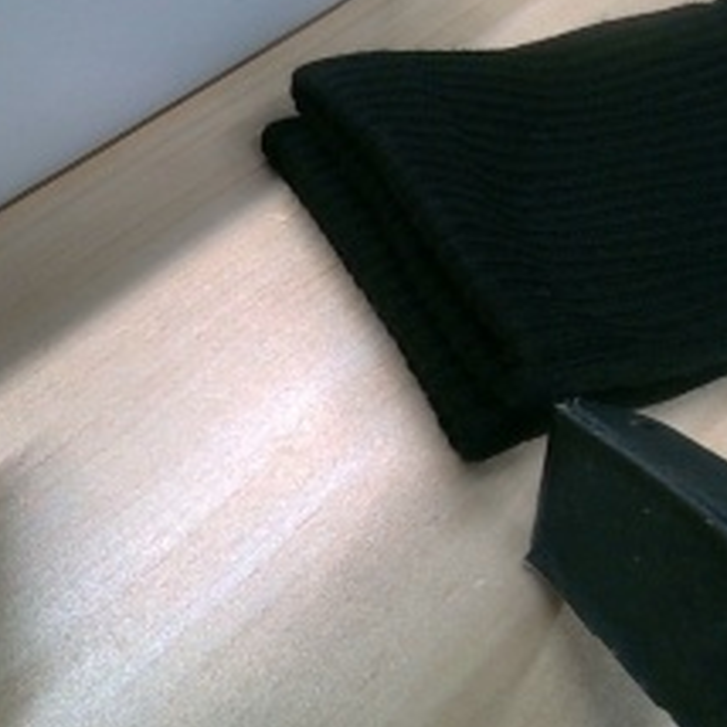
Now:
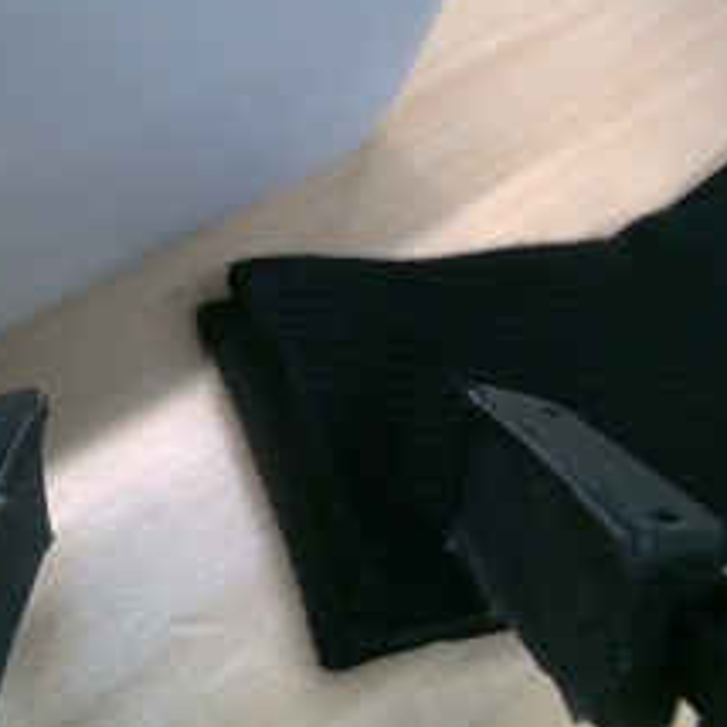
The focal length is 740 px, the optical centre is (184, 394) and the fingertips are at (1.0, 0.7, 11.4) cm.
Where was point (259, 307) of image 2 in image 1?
[328, 111]
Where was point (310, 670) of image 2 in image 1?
[444, 461]
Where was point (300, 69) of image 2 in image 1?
out of view
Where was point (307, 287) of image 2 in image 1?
[392, 82]
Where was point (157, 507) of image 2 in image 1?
[230, 330]
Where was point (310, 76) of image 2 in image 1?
out of view
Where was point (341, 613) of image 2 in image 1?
[464, 402]
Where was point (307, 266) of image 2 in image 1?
[390, 62]
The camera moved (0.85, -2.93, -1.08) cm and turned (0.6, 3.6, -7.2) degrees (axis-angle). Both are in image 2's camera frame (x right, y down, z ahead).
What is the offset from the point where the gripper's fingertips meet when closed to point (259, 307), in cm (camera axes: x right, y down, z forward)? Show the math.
In image 1: (328, 111)
Lens distortion: small
Corrected for the turn = (328, 111) rotated by (-0.6, -3.6, 7.2) degrees = (313, 140)
Disparity in y = 140 - 307 = -167 px
Pixels from centre = 140 - 394 = -254 px
Depth = (focal length * move down - pixels from centre * move ahead) / disparity = (740 * (-2.93) - (-254) * (-1.08)) / (-167) = (-2168.2 - 274.32) / (-167) = -2442.52 / (-167) = 14.6 cm
Right of the camera = (x - centre x) * depth / focal length = (259 - 184) * 14.6 / 740 = 1.5 cm
Down from the camera = (y - centre y) * depth / focal length = (307 - 394) * 14.6 / 740 = -1.7 cm
Offset = (right, down, depth) - fingertips = (1.5, -1.7, 14.6) - (1.0, 0.7, 11.4) = (0.5, -2.4, 3.2) cm
Would the fingertips close on that exact spot? no
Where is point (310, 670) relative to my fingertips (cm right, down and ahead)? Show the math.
In image 1: (444, 461)
Lens distortion: small
Corrected for the turn = (444, 461) rotated by (-0.6, -3.6, 7.2) degrees = (383, 496)
Disparity in y = 496 - 670 = -174 px
Pixels from centre = 496 - 394 = 102 px
Depth = (focal length * move down - pixels from centre * move ahead) / disparity = (740 * (-2.93) - 102 * (-1.08)) / (-174) = (-2168.2 - (-110.16)) / (-174) = -2058.04 / (-174) = 11.8 cm
Right of the camera = (x - centre x) * depth / focal length = (310 - 184) * 11.8 / 740 = 2.0 cm
Down from the camera = (y - centre y) * depth / focal length = (670 - 394) * 11.8 / 740 = 4.4 cm
Offset = (right, down, depth) - fingertips = (2.0, 4.4, 11.8) - (1.0, 0.7, 11.4) = (1.0, 3.7, 0.4) cm
Would the fingertips close on that exact spot? no
